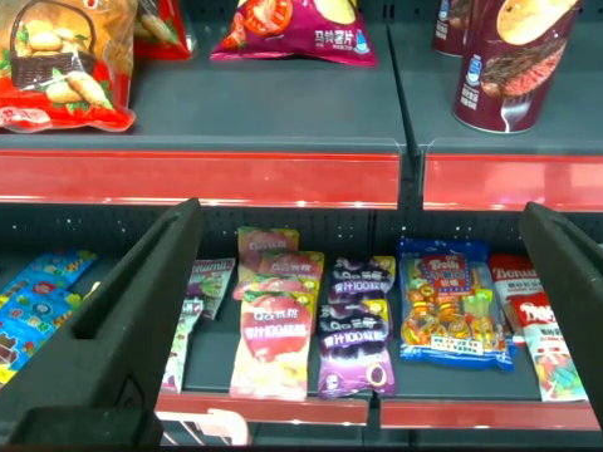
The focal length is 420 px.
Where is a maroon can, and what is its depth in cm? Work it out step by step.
Location: (519, 32)
Opposite edges: (465, 51), (554, 70)
Size in the image = sqrt((554 - 465)^2 + (70 - 51)^2) = 91 px
Real size: about 6.2 cm
Distance = focal length * real size / size in the image = 420 * 6.2 / 91 = 28.6 cm
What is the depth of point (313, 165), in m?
0.301
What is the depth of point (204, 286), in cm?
69.3
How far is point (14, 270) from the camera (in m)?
0.790
